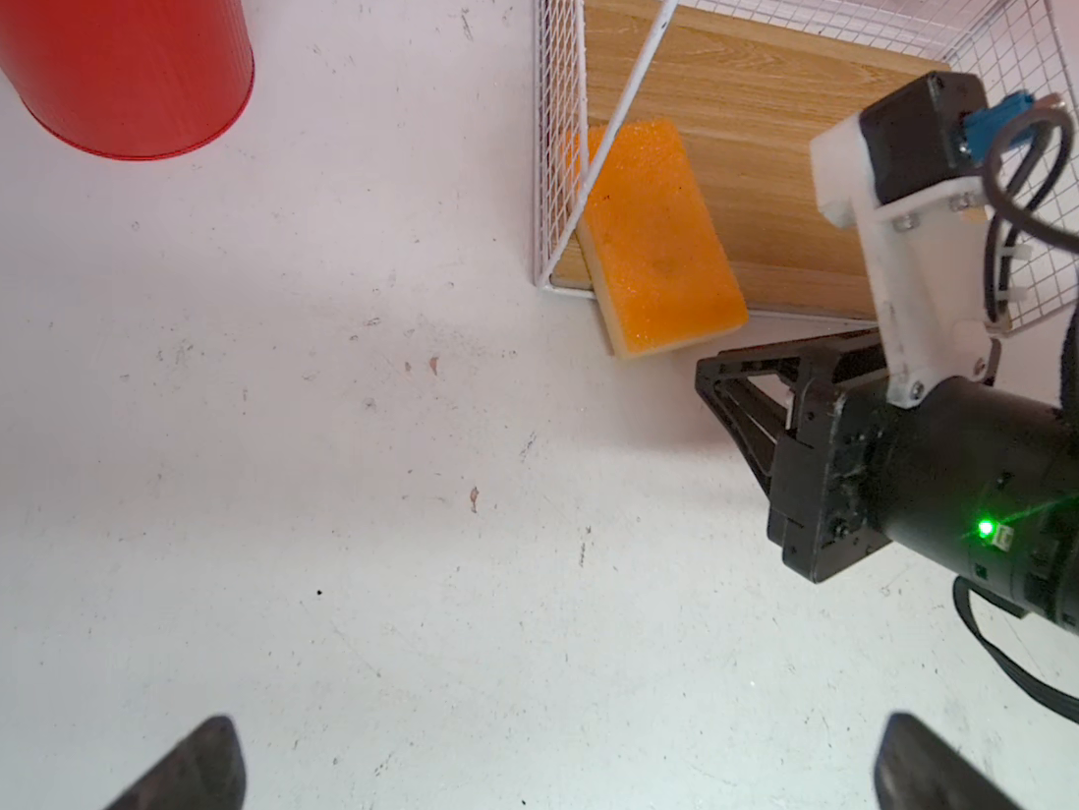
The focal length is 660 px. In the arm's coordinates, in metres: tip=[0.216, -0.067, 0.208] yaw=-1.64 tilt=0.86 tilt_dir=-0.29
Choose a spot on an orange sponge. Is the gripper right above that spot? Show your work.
Orange sponge: pixel (666, 288)
Going straight down, the gripper lands at: (428, 692)
Gap right in the image ≈ 0.101 m
Gap up in the image ≈ 0.171 m
Image right, in the arm's axes = (cos(yaw), sin(yaw)) = (cos(-1.64), sin(-1.64)) = (-0.069, -0.998)
Image up, in the arm's axes = (-sin(yaw), cos(yaw)) = (0.998, -0.069)
Move = gap right * image right + gap up * image up = 0.101 * (-0.069, -0.998) + 0.171 * (0.998, -0.069) = (0.164, -0.113) m
New position = tip + move = (0.216, -0.067) + (0.164, -0.113) = (0.380, -0.180) m
Distance to move = sqrt(0.164^2 + (-0.113)^2) = 0.199 m
Lined up (within 0.02 m)? 0.199 >= 0.02, so no
